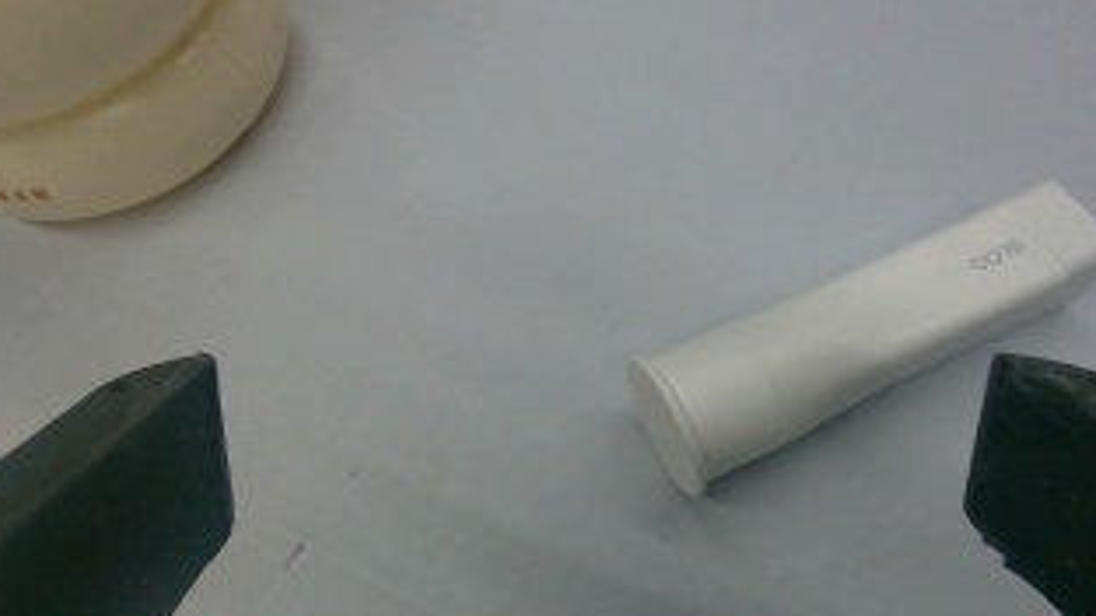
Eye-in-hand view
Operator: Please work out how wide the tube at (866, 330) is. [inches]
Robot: 0.8 inches
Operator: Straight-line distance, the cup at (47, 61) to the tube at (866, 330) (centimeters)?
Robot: 16.0 centimeters
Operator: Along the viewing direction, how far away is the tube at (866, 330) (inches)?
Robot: 4.9 inches
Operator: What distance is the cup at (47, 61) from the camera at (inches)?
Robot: 5.8 inches
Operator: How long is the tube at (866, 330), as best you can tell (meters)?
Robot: 0.085 meters
